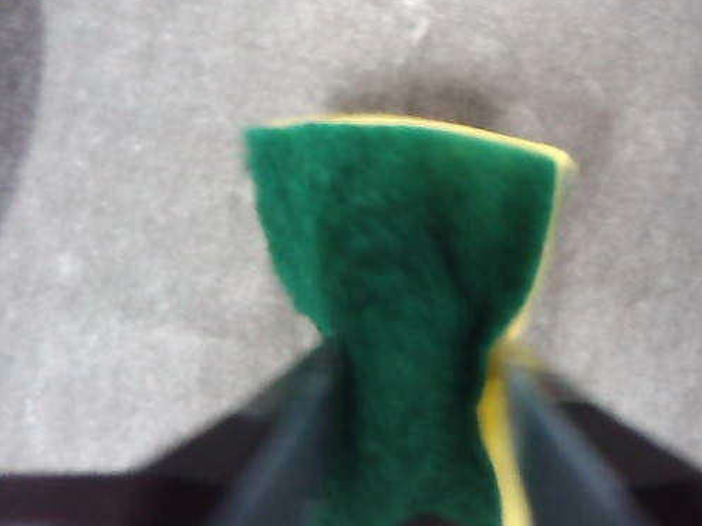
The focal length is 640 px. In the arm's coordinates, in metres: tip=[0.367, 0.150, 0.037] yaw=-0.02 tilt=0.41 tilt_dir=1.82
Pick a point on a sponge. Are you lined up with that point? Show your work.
Sponge: at (405, 226)
Going straight down, the gripper lands at: (418, 352)
Gap right in the picture ≈ -0.002 m
Gap up in the picture ≈ 0.026 m
Picture right, in the arm's axes = (cos(yaw), sin(yaw)) = (cos(-0.02), sin(-0.02)) = (1.000, -0.020)
Picture up, in the arm's axes = (-sin(yaw), cos(yaw)) = (0.020, 1.000)
Move = gap right · picture right + gap up · picture up = -0.002 · (1.000, -0.020) + 0.026 · (0.020, 1.000) = (-0.001, 0.026) m
Goal = tip + move = (0.367, 0.150) + (-0.001, 0.026) = (0.366, 0.176) m
Distance to move = √((-0.001)² + 0.026²) = 0.026 m
Lined up (within 0.02 m)? 0.026 ≥ 0.02, so no
